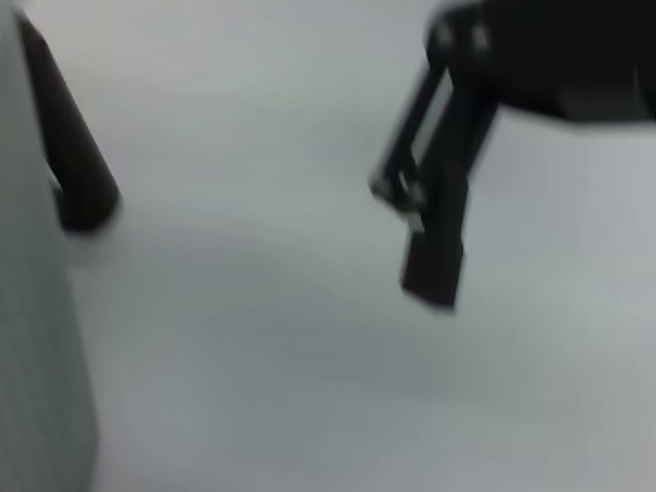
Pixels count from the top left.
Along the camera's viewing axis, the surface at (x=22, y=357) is 28 cm out.
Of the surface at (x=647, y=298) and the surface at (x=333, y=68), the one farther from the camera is the surface at (x=333, y=68).
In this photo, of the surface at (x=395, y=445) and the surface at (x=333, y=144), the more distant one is the surface at (x=333, y=144).
